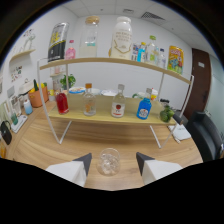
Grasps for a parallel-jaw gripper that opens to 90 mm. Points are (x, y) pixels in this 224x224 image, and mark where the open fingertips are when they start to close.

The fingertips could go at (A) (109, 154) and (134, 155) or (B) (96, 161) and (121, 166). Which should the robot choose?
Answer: B

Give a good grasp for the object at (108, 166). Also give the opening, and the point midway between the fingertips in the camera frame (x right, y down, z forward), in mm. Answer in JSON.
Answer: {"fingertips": [[95, 162], [122, 165]], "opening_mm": 90, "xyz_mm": [-11, 172, 253]}

